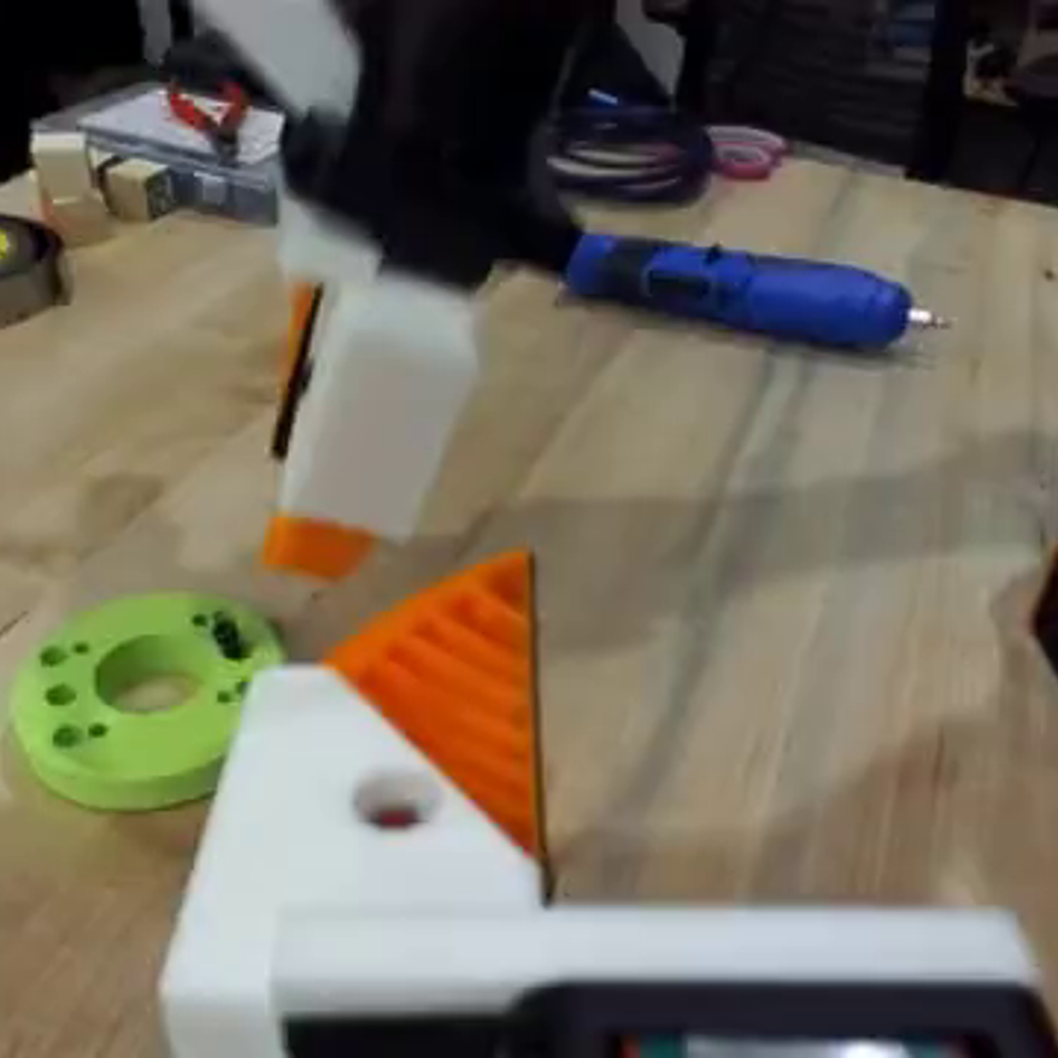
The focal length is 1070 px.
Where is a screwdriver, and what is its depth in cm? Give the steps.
Position in the image: (792, 298)
Opposite edges: (751, 331), (762, 256)
Size in pixels = √((762 − 751)² + (331 − 256)²) = 76 px
Physical size ≈ 4.3 cm
Depth = focal length × physical size ÷ size in pixels = 1070 × 4.3 ÷ 76 = 60.5 cm
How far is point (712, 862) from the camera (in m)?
0.34
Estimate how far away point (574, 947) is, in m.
0.10
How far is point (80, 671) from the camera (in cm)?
35.8
